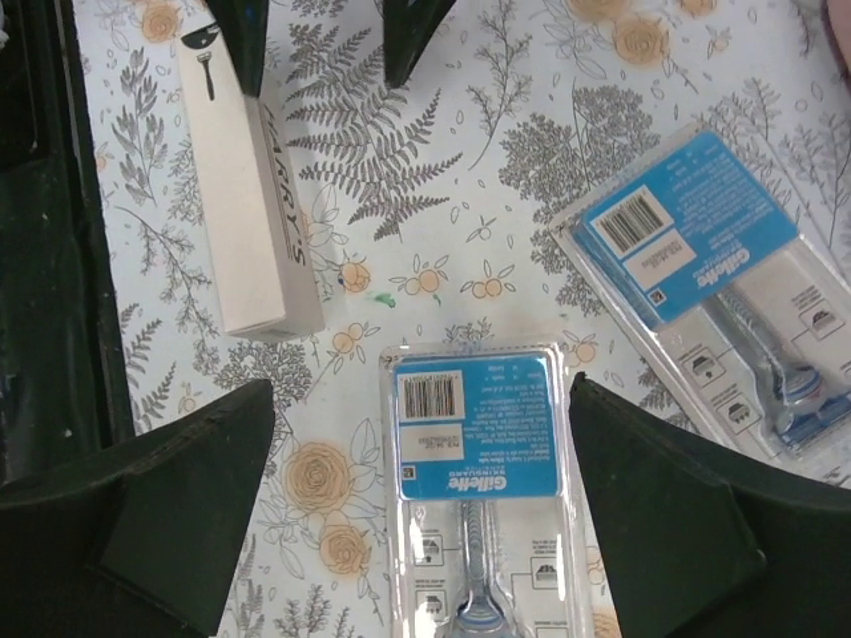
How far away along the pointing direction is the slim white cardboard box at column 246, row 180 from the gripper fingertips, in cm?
around 14.2 centimetres
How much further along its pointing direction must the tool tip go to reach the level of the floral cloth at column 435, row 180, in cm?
around 18.0 centimetres
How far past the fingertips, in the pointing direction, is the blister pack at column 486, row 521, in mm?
around 17 millimetres
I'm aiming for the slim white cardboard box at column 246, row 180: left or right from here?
left
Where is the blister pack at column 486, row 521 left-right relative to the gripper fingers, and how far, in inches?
right by 1.3 inches
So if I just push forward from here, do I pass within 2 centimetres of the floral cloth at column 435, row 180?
no
